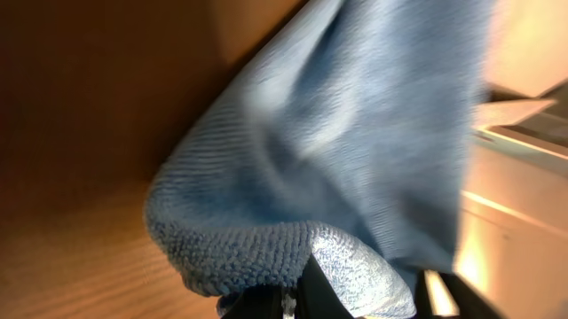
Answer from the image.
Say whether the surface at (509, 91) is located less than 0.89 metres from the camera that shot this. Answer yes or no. No
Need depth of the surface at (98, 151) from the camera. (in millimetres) 74 millimetres
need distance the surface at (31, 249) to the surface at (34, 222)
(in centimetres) 0.8 centimetres
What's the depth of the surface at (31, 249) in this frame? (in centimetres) 7.0 centimetres
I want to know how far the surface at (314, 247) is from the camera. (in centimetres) 8.4 centimetres
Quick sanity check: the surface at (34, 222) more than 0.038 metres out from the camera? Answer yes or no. Yes
